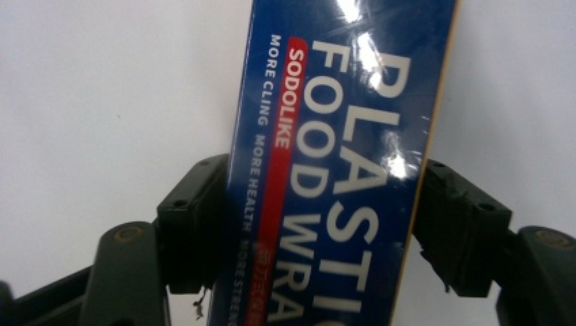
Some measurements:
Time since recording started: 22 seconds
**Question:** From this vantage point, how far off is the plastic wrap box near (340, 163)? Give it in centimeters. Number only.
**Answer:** 6.9

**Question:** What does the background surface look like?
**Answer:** It is a plain, smooth, whitish surface.

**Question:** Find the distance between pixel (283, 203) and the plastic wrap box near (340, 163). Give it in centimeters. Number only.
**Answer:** 1.6

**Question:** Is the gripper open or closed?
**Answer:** Partly closed, around the box

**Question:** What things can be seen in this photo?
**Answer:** A blue box labelled as plastic food wrap and the black jaws of a gripper are in view.

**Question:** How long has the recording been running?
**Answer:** 22 seconds

